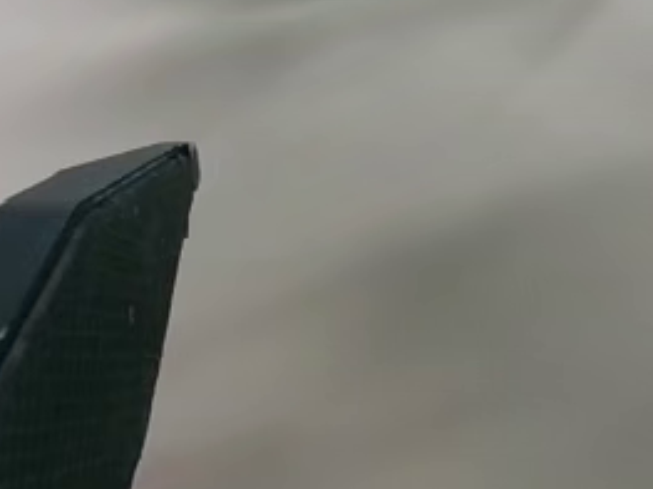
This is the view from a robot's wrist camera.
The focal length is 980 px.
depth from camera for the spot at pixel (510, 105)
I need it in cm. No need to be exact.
30
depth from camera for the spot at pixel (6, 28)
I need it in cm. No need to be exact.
36
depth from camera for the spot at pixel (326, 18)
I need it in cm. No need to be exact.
35
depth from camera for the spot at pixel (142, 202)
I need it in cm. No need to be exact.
9
